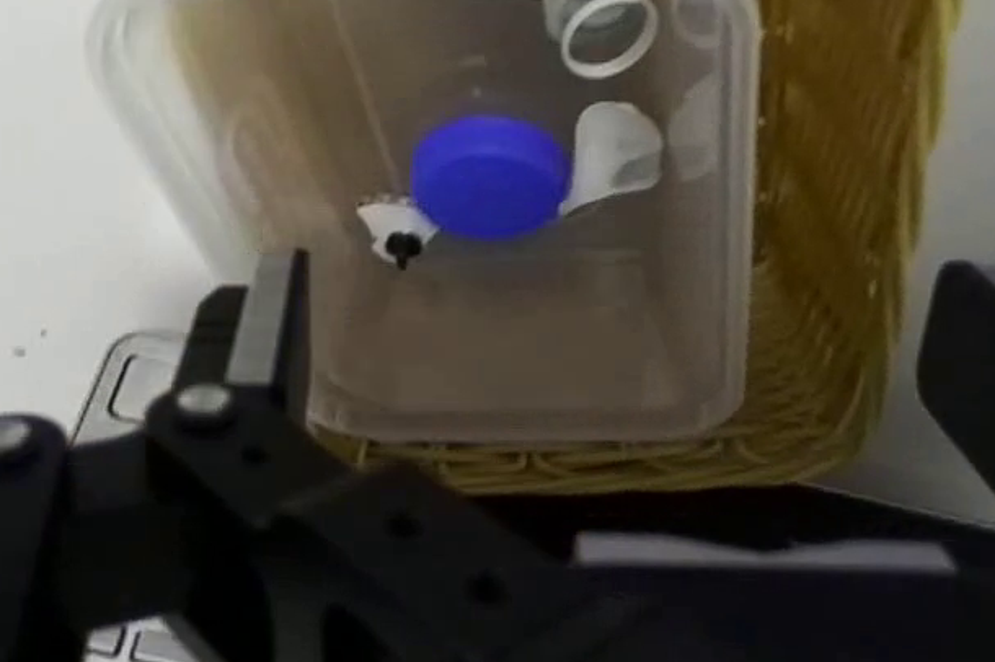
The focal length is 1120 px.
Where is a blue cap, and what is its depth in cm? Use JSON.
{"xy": [491, 163], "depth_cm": 27.5}
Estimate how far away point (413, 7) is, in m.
0.253
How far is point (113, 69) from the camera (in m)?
0.202
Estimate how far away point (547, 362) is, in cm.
31.7
